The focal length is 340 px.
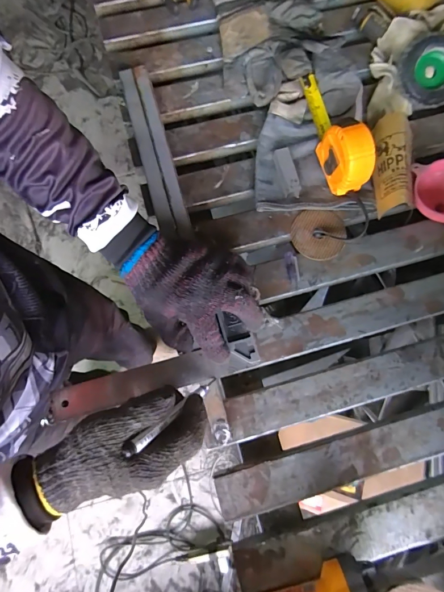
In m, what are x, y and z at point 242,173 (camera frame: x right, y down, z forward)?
(0.029, -0.171, 0.474)

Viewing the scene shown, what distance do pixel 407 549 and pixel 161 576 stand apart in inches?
39.69

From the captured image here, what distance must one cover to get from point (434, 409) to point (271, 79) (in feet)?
1.557

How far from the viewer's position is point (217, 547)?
1070 mm

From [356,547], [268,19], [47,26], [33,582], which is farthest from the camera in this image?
[47,26]

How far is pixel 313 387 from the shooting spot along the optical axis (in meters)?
0.407

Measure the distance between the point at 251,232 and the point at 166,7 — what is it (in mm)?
403

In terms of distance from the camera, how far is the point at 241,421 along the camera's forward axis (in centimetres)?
39.7

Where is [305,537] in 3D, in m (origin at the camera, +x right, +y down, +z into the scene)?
(0.091, 0.263, 0.370)

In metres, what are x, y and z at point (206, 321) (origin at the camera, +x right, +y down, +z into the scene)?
(-0.016, 0.027, 0.356)

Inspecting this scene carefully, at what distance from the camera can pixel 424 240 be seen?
0.450 meters

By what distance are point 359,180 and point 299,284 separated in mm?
151

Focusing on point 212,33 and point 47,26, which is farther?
point 47,26

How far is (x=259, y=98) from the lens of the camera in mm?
483

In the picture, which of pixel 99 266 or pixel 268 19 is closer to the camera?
pixel 268 19

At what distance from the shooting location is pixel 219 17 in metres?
0.528

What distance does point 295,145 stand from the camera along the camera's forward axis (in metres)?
0.471

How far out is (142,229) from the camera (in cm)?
37.1

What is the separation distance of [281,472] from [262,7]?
640 mm

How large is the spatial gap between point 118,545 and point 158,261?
3.714 ft

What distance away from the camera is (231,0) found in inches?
20.75

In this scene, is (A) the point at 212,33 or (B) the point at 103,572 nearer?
(A) the point at 212,33

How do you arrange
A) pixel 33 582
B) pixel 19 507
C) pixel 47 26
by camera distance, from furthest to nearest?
pixel 47 26, pixel 33 582, pixel 19 507
